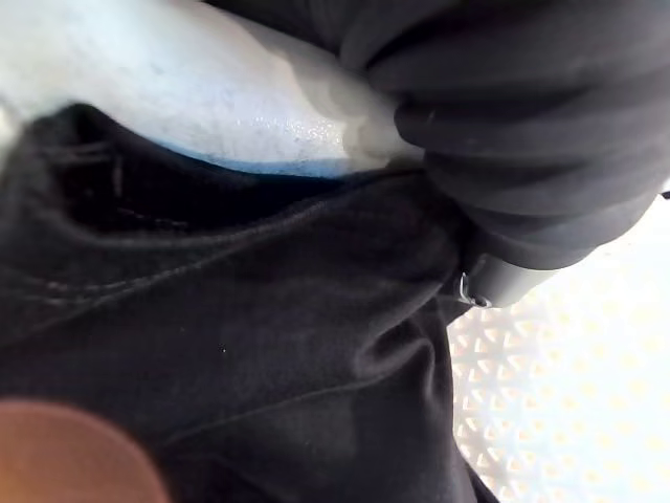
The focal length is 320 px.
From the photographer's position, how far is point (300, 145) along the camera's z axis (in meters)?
0.088

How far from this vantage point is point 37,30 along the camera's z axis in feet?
0.236

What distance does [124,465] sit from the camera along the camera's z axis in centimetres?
8.7

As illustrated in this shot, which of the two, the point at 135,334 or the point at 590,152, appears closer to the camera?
the point at 590,152

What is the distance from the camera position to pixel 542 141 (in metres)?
0.060

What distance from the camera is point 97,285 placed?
9.6 centimetres

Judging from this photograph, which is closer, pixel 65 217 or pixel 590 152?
pixel 590 152

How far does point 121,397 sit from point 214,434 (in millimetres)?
28

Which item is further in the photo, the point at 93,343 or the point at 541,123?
the point at 93,343

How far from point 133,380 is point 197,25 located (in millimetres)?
97

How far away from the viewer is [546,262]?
0.085 meters

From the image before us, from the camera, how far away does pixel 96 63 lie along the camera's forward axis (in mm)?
81

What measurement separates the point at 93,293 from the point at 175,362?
0.032 meters

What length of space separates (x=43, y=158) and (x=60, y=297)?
3.9cm

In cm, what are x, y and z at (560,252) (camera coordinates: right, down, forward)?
(5.6, -0.3, 8.2)

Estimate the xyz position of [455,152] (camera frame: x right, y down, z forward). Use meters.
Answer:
(0.026, -0.025, 0.072)

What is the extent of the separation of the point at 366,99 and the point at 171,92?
55mm

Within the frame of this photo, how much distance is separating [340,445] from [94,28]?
0.415 ft

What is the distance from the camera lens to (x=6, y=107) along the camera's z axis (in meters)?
0.080

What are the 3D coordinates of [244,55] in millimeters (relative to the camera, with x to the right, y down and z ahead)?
(-27, -57, 87)

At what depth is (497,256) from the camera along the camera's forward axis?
8.7cm
